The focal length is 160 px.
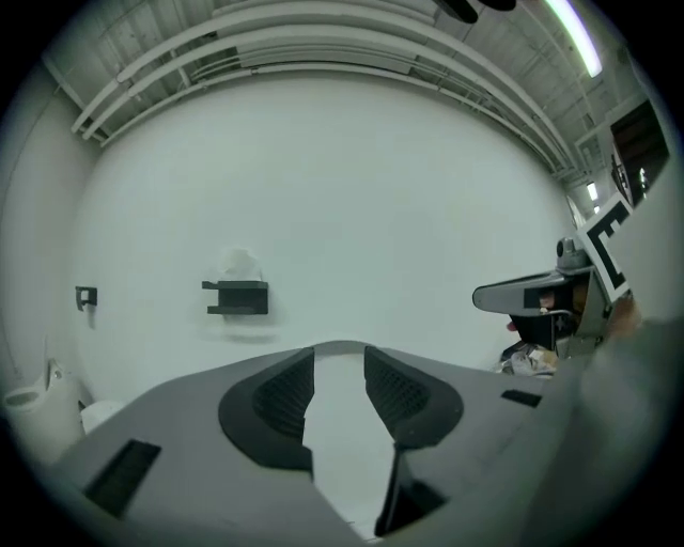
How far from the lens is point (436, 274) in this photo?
53.4 centimetres

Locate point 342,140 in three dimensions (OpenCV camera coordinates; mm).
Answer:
(8, -561, 577)

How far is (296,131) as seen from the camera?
560 millimetres

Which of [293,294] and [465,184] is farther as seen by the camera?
[465,184]

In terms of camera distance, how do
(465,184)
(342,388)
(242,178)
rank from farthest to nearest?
(465,184), (242,178), (342,388)

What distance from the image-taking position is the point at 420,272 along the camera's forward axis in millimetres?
527

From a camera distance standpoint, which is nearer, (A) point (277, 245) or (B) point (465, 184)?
(A) point (277, 245)

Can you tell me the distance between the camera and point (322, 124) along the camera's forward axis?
582mm

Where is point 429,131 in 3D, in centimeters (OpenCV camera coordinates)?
(49.5, -78.4, 66.5)

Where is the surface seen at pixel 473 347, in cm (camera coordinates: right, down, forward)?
(55.2, 31.7, 51.8)

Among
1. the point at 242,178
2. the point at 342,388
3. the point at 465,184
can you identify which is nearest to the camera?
the point at 342,388

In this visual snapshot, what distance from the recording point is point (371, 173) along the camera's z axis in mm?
563

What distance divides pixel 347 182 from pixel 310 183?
0.136 meters

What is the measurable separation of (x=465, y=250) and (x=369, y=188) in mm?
464

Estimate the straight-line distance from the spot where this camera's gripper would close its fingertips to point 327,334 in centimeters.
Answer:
38.6

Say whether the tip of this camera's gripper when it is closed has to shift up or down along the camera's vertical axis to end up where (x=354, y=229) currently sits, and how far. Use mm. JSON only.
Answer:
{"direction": "up", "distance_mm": 194}

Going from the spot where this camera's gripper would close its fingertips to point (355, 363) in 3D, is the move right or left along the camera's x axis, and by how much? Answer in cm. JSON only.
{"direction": "right", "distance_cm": 3.7}

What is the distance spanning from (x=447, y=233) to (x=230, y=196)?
837 millimetres

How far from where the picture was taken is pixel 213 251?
455 mm

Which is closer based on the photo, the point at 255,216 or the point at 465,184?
the point at 255,216

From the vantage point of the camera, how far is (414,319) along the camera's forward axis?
503 millimetres

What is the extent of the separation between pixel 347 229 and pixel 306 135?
48.1 centimetres

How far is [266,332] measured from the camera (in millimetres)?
446

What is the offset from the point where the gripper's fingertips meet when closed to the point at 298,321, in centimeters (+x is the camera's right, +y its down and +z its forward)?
(-13.4, 9.6, 35.3)

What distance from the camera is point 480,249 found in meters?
0.576

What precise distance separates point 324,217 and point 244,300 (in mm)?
367

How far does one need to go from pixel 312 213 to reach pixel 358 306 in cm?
33.7
